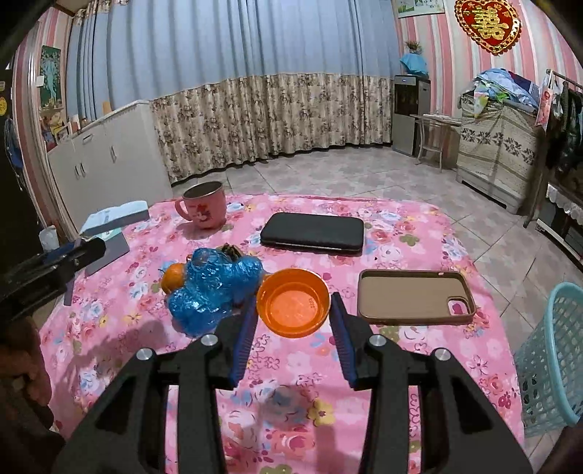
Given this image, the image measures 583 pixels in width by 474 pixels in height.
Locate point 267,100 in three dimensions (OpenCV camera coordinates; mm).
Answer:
(-254, -1422, 1984)

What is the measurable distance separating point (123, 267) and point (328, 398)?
38.7cm

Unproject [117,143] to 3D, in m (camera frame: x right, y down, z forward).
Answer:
(-1.278, -0.702, 1.158)

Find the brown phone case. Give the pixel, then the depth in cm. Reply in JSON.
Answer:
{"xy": [414, 297], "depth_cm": 22.7}

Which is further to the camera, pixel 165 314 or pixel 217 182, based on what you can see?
pixel 217 182

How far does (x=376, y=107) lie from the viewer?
2.32 metres

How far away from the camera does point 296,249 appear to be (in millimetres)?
322

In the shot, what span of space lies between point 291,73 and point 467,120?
5.895 ft

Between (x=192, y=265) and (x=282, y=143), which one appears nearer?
(x=192, y=265)

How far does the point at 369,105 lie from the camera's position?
90.13 inches

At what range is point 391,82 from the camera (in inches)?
84.47

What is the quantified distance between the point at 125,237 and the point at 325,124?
247.6cm

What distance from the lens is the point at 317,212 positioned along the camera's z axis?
0.40m

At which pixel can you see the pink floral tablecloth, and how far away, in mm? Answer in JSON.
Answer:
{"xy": [419, 338], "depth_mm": 186}

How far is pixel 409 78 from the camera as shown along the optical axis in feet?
5.98

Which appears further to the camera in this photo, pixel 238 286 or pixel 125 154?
pixel 125 154

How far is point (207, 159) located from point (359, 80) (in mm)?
1985

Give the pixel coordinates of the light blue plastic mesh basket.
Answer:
[550,359]

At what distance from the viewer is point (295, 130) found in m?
2.28

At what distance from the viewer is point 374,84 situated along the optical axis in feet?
7.01
